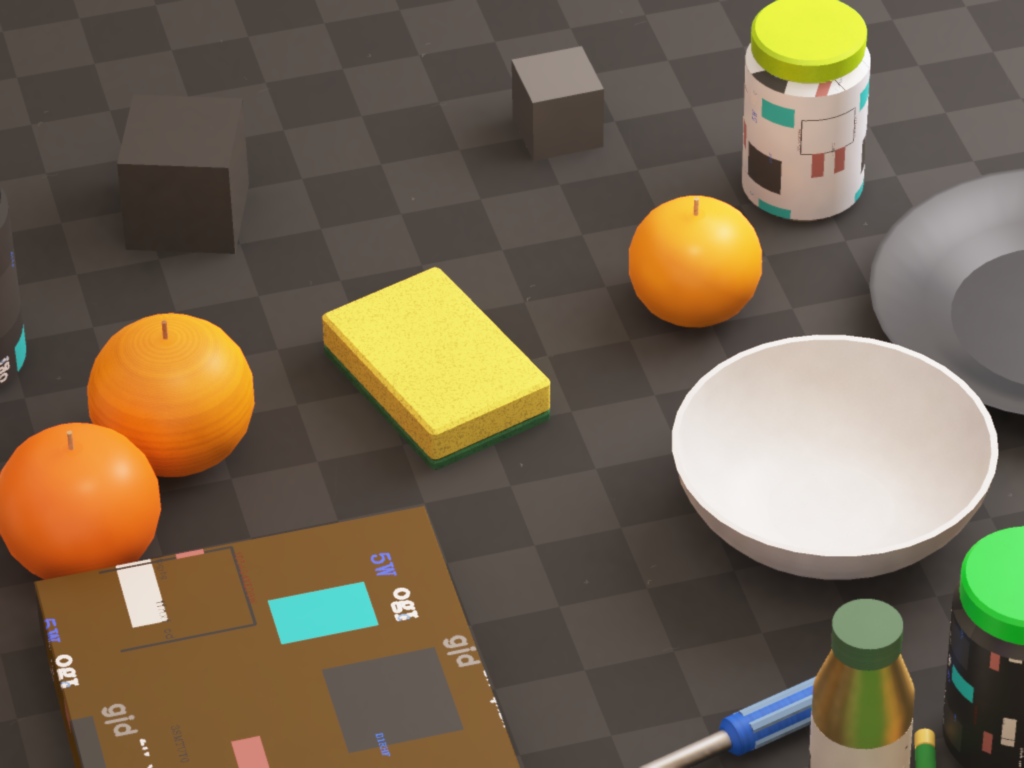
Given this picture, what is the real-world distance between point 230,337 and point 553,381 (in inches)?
6.59

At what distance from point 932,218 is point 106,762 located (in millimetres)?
555

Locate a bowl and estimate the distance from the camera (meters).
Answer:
(834,455), 2.010 meters

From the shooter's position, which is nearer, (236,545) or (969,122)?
(236,545)

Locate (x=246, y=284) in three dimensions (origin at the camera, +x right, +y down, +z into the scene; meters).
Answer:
(-0.137, -0.051, 2.119)

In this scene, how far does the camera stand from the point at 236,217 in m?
2.137

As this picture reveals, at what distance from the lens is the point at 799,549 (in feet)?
6.236

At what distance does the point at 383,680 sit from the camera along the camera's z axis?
1.862m

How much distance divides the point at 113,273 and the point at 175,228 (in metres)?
0.040

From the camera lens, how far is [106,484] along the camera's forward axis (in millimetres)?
1914

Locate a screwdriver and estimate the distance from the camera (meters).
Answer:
[747,728], 1.858 meters

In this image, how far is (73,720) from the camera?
1.846 metres

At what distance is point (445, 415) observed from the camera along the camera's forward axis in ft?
6.574

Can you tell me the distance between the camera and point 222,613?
6.217ft

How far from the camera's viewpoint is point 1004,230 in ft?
6.984

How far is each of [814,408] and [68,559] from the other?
375 mm

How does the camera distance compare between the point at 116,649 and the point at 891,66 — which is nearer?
the point at 116,649

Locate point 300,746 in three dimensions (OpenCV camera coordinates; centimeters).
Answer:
(-9.4, 16.1, 183.2)

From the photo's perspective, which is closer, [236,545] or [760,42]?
[236,545]
